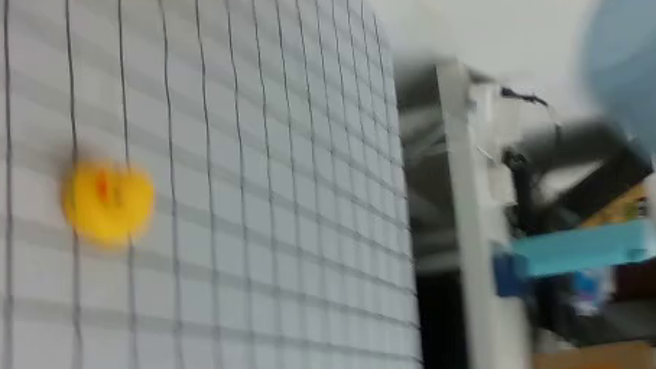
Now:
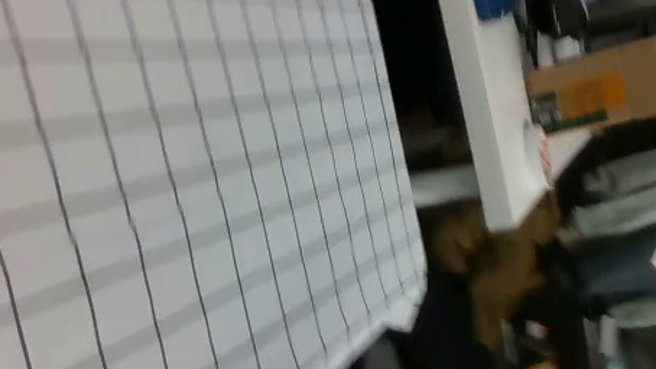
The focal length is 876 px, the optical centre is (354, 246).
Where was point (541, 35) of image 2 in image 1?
[548, 331]
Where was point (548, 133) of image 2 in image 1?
out of view
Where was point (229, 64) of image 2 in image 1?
[302, 265]
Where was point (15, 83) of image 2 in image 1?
[167, 225]
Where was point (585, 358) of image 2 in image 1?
out of view
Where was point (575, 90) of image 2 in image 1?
out of view
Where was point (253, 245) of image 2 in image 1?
out of view
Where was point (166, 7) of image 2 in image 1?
[269, 209]
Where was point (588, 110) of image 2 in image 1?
out of view
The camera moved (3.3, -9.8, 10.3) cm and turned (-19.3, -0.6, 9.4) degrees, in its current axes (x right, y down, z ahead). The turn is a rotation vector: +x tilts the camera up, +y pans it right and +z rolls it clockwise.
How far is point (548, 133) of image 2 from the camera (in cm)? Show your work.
Match in image 1: out of view, so can't triangulate
Depth by eye ≈ 132.9 cm
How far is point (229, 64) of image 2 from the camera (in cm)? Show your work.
Match in image 1: (302, 265)
Lens distortion: small
With the camera's turn undone = (302, 265) rotated by (19.3, 0.6, -9.4) degrees = (288, -30)
Parallax in y = -30 - 64 = -94 px
Pixels from centre = -30 - 246 = -276 px
Depth = (focal length × move down - pixels from centre × move ahead) / parallax = (876 × (-9.8) - (-276) × 10.3) / (-94) = (-8584.8 - (-2842.8)) / (-94) = -5742 / (-94) = 61.1 cm
